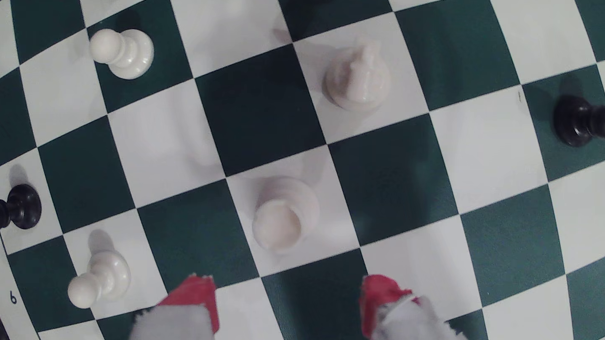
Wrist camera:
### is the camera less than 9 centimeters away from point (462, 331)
no

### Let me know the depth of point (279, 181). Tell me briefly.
Around 18.1 centimeters.

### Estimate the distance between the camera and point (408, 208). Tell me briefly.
18.0 centimeters, roughly.

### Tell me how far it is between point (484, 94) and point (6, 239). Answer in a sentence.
The distance is about 20.5 centimeters.

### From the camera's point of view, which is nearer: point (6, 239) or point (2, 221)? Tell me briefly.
Should be point (2, 221).

